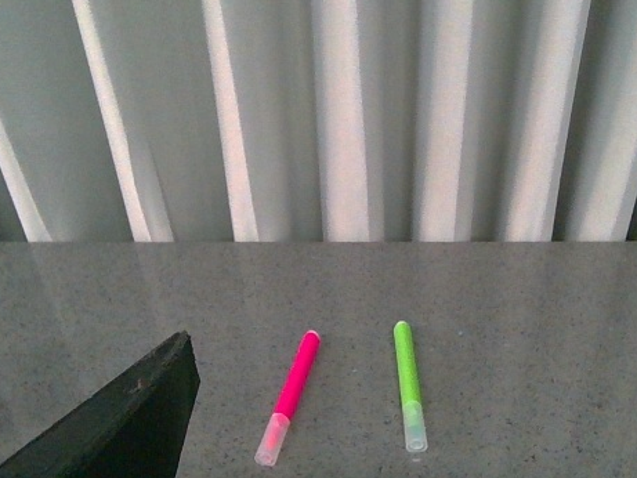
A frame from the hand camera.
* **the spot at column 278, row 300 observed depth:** 57.9 cm
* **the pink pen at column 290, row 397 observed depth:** 43.9 cm
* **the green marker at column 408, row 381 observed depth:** 44.5 cm
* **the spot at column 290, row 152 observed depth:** 66.5 cm
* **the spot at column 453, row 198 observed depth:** 63.1 cm
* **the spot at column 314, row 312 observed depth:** 55.6 cm
